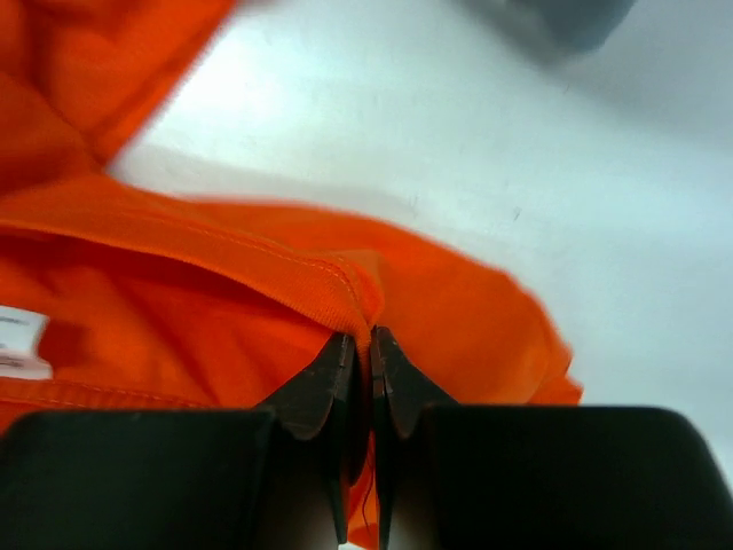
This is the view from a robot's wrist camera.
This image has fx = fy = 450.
From the camera's point of view, how much farther is pixel (527, 100) than pixel (101, 80)? Report lengths in inches.
1.6
Looking at this photo, would you say pixel (505, 174) is nearer to the camera than pixel (281, 270)?
no
what is distance of pixel (251, 202) to the camera
Report lengths in inches.
8.6
Find the depth of pixel (529, 309). Report lengths in inches.
8.7
If you stretched a string from pixel (527, 100) straight to pixel (101, 80), how long would it be? Report lengths in inches.
8.1
What's the camera depth reading for pixel (616, 244)? Report lengths in inches.
9.7
